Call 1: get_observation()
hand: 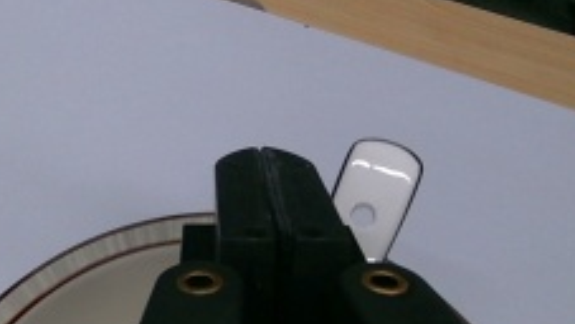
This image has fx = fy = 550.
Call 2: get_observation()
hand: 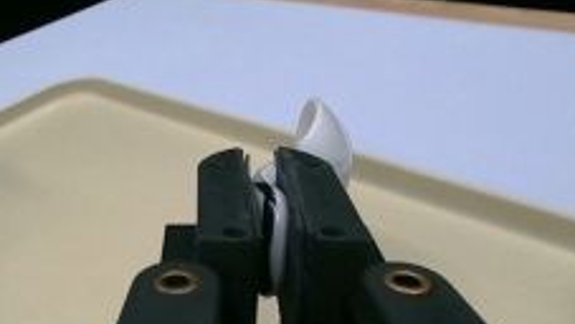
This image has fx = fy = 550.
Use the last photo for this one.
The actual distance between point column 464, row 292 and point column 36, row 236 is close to 197 millimeters.
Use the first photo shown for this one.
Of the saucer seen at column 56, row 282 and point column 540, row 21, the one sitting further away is point column 540, row 21.
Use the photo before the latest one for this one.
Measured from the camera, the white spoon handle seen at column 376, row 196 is 136 millimeters away.
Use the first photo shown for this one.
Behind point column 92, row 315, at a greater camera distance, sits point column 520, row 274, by 115 millimeters.
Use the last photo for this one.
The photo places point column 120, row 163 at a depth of 312 millimeters.
